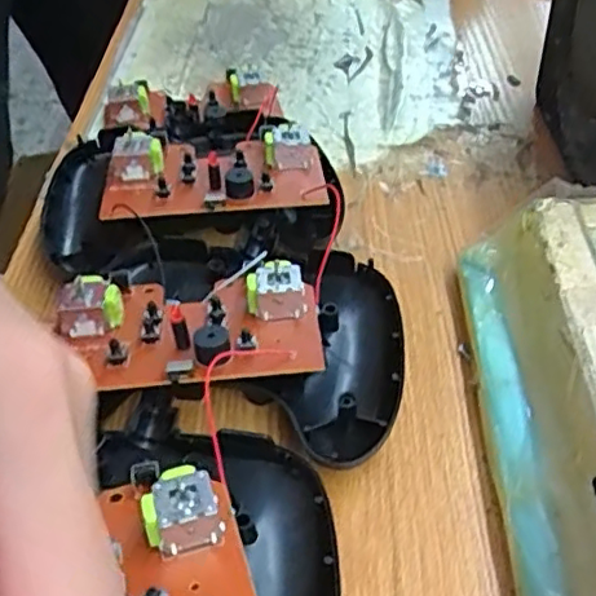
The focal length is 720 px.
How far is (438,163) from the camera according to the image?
1.150ft

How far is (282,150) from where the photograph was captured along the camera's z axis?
1.041 ft

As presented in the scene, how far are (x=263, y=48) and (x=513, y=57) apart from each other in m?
0.149

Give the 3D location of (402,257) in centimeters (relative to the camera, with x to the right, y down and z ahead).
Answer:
(4.5, -1.7, 30.4)

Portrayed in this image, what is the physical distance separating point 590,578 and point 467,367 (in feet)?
0.298

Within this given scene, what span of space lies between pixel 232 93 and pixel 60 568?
312 mm

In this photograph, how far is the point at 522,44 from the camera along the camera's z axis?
435mm

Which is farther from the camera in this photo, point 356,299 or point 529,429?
point 356,299

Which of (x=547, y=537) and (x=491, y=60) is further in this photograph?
(x=491, y=60)

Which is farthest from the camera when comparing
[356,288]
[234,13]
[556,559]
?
[234,13]

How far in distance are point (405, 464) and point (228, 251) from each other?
11.0 centimetres

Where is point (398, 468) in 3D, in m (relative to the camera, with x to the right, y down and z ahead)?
(0.033, 0.056, 0.234)

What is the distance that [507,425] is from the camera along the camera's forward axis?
22.8cm

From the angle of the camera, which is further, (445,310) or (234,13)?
(234,13)

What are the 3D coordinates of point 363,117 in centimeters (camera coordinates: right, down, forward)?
(3.5, -9.5, 38.0)

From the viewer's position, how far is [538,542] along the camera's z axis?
0.199m

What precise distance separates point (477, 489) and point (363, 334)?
2.76 inches

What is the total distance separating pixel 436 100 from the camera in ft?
1.282

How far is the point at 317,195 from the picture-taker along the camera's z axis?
0.296 m

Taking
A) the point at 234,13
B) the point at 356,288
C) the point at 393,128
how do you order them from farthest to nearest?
the point at 234,13, the point at 393,128, the point at 356,288

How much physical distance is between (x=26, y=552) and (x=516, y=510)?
0.144 meters

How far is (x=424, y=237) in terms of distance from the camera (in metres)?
0.315

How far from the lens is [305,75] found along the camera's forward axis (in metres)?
0.419
